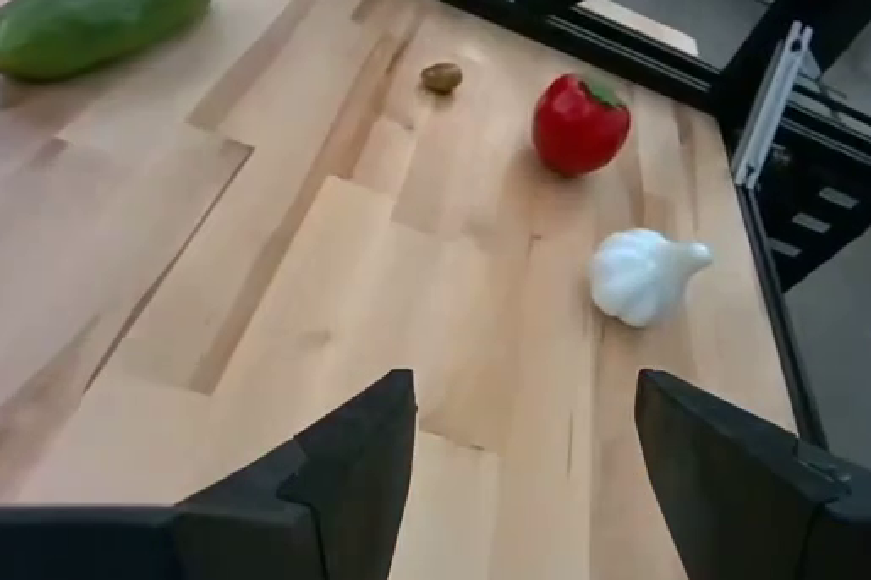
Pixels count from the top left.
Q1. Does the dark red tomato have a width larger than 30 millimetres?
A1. Yep

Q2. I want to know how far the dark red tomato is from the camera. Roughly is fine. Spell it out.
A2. Three hundred sixty-seven millimetres

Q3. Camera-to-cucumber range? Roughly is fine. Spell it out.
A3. Two hundred eighty-eight millimetres

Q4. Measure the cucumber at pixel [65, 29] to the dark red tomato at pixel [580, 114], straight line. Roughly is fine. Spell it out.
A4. Three hundred millimetres

